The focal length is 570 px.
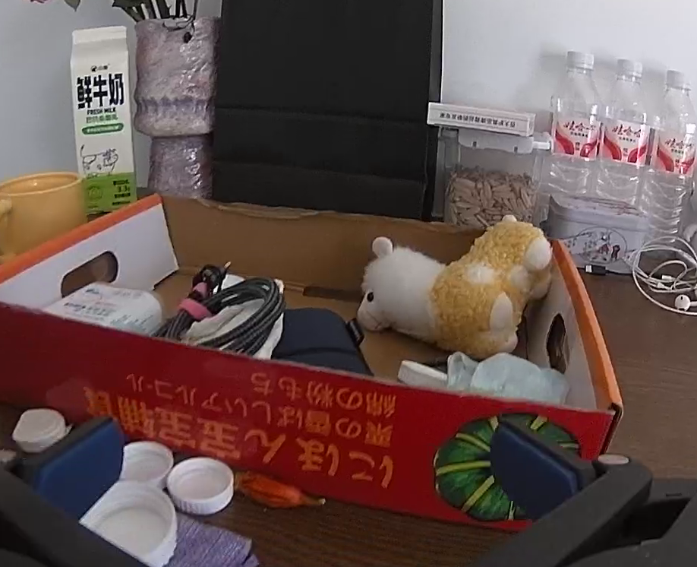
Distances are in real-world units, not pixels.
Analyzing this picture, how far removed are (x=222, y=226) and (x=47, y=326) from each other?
0.226m

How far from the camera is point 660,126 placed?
1.870 ft

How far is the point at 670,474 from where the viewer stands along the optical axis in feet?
0.852

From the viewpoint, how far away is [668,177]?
577 millimetres

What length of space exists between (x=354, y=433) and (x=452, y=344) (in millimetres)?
145

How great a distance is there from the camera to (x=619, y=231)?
53.8cm

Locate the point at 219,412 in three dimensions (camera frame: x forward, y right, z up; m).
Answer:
(0.234, -0.055, -0.055)

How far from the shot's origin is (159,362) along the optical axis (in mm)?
230

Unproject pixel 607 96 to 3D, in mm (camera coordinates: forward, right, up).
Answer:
(589, 307, 218)

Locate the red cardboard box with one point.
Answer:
(277,429)

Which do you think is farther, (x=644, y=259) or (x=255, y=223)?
(x=644, y=259)

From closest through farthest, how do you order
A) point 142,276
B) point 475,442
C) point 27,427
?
point 475,442 < point 27,427 < point 142,276

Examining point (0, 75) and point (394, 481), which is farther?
point (0, 75)

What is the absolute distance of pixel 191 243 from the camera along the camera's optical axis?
0.465m

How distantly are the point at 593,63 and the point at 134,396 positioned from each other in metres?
0.594

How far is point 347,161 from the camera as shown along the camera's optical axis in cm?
61.0

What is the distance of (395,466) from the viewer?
0.223m

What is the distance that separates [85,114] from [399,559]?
1.976ft
